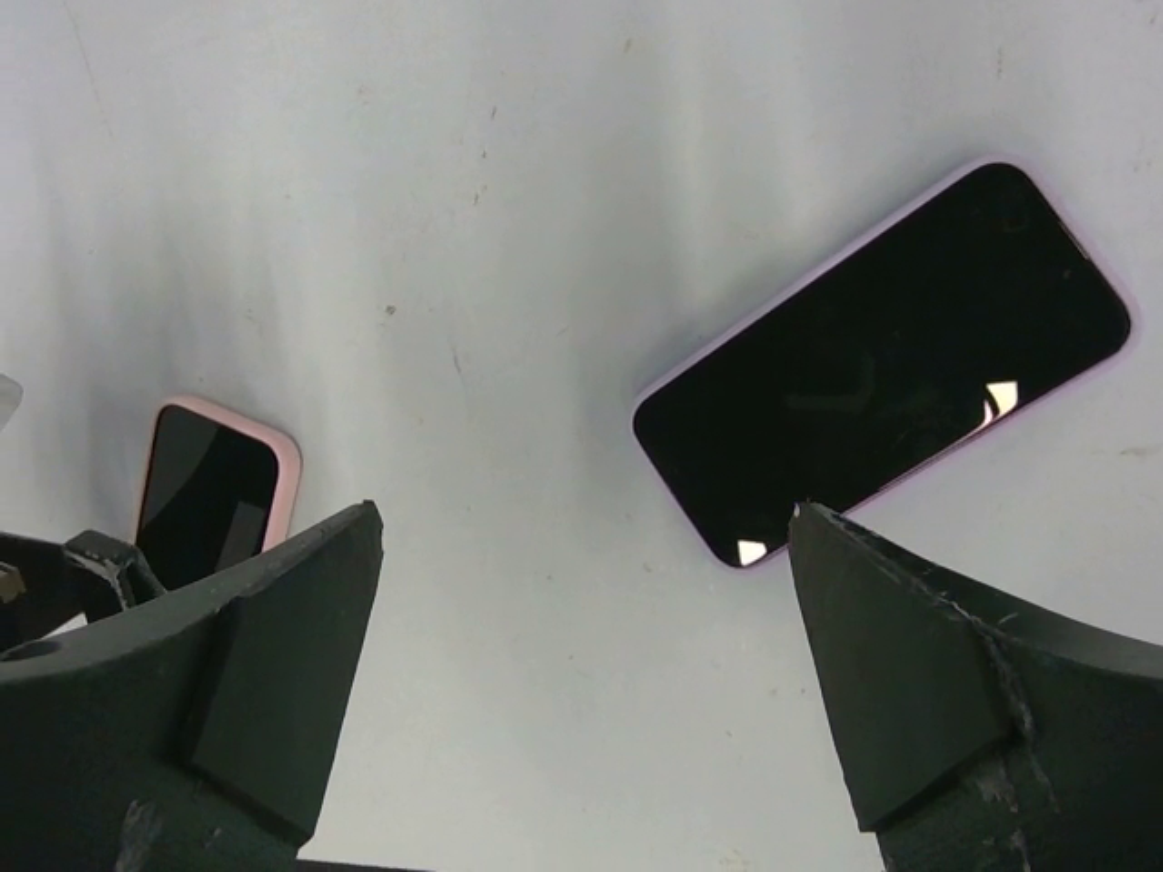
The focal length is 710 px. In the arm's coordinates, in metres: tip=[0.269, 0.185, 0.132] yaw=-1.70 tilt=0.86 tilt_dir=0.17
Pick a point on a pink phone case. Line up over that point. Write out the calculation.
Pink phone case: at (911, 208)
Going straight down, the gripper lands at: (685, 465)
Offset right in the image ≈ 0.072 m
Offset up in the image ≈ 0.082 m
Image right, in the arm's axes = (cos(yaw), sin(yaw)) = (cos(-1.70), sin(-1.70)) = (-0.129, -0.992)
Image up, in the arm's axes = (-sin(yaw), cos(yaw)) = (0.992, -0.129)
Move = offset right * image right + offset up * image up = 0.072 * (-0.129, -0.992) + 0.082 * (0.992, -0.129) = (0.072, -0.082) m
Target = tip + move = (0.269, 0.185) + (0.072, -0.082) = (0.341, 0.103) m
Length of the move = sqrt(0.072^2 + (-0.082)^2) = 0.109 m
Lined up before the move (within 0.02 m)? 0.109 >= 0.02, so no
